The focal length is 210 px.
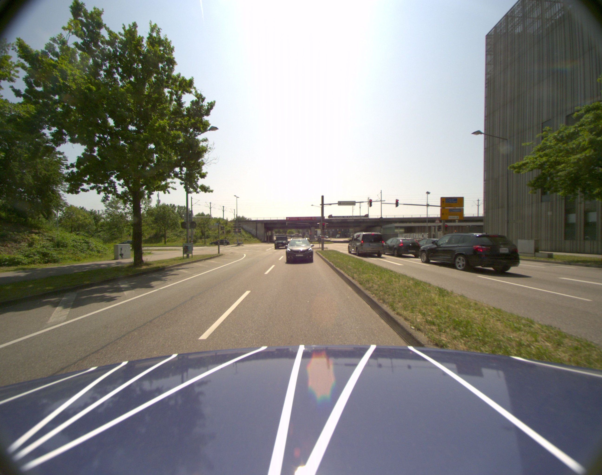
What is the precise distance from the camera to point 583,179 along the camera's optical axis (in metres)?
11.8

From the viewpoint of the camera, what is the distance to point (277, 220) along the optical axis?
66.5 m

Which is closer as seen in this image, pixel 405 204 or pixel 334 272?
pixel 334 272

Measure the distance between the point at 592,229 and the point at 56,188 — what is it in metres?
42.9

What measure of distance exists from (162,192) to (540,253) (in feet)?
99.5

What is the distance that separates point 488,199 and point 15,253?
43706mm

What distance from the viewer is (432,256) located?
37.0ft

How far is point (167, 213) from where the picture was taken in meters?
52.2

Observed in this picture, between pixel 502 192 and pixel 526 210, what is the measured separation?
144 inches

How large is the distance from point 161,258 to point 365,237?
17259 millimetres

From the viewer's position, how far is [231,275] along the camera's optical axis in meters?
9.84

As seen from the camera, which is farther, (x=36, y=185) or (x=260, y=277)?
(x=36, y=185)

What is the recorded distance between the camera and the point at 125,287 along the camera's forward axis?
788 centimetres

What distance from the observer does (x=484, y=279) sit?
25.9 feet

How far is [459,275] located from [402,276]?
2358mm

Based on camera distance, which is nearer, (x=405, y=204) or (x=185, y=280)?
(x=185, y=280)

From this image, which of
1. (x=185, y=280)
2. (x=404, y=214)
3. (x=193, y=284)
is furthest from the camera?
(x=404, y=214)

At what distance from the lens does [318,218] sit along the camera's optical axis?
65048 millimetres

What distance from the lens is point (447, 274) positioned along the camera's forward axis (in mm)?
8723

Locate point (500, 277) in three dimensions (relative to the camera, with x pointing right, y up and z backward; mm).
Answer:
(7789, -1481, -8320)

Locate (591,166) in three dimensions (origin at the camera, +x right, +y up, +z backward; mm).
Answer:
(14933, 3802, -10906)

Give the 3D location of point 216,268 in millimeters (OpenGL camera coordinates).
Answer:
(-5067, -1683, -12459)

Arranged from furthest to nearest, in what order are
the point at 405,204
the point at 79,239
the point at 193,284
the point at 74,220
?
the point at 74,220, the point at 405,204, the point at 79,239, the point at 193,284
